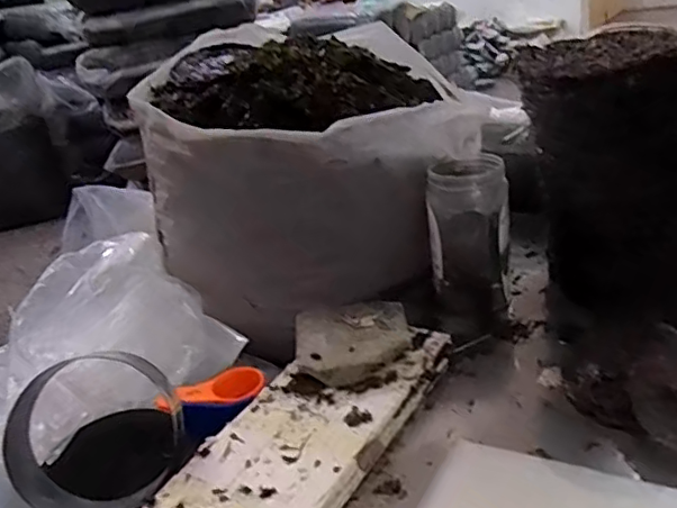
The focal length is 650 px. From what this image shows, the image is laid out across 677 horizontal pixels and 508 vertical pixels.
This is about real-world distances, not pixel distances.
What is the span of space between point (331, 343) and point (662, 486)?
16.78 inches

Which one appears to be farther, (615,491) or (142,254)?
(142,254)

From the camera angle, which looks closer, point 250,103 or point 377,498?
point 377,498

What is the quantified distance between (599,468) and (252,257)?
2.211ft

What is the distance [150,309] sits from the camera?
1131 millimetres

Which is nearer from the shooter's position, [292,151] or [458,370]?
[458,370]

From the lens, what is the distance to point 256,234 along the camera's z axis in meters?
1.127

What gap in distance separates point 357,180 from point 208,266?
1.198 feet

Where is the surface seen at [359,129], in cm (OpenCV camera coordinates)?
(3.1, -18.3, 95.4)

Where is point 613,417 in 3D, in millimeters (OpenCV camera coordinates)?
(305, 181, 715)

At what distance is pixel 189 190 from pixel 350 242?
0.984ft

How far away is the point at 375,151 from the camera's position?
98.1 cm

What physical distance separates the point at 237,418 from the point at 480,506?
1.033 ft

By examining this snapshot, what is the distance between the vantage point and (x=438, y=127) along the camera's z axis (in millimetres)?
1002

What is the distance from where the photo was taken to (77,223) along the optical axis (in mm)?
1774

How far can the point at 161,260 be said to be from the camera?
4.041 feet

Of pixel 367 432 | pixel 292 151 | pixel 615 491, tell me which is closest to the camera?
pixel 615 491

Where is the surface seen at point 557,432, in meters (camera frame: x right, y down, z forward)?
(0.247, 0.201, 0.729)

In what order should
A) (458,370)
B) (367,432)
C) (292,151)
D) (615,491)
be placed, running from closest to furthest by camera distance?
(615,491)
(367,432)
(458,370)
(292,151)

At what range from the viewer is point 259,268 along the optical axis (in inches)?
45.12

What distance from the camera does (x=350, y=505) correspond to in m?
0.683

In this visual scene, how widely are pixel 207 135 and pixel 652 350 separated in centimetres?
71.3

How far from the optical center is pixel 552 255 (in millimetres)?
1043
